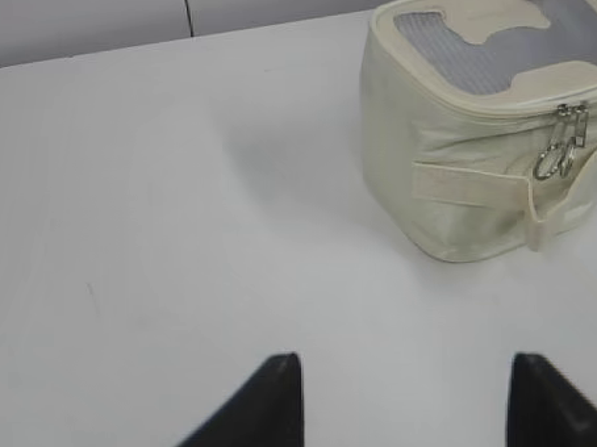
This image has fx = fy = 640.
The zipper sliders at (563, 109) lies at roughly 13.8 inches from the camera.
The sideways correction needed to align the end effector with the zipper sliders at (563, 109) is 3.5 inches to the right.
